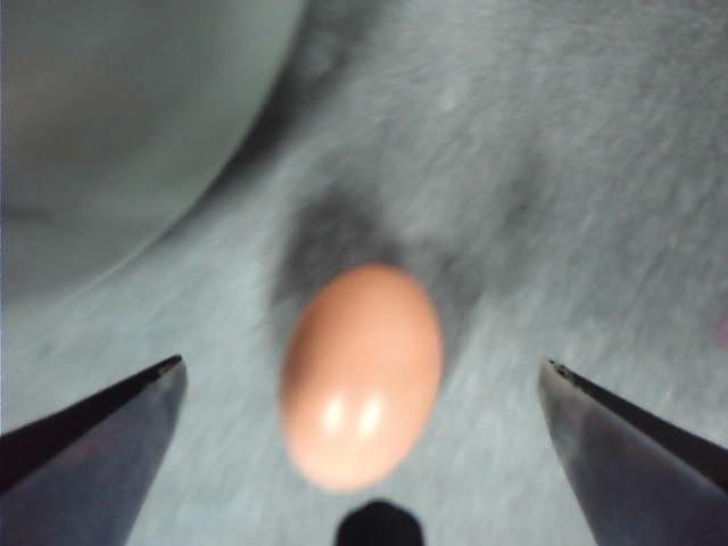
Find the depth of the egg. Answer in cm. No need to be exact.
13
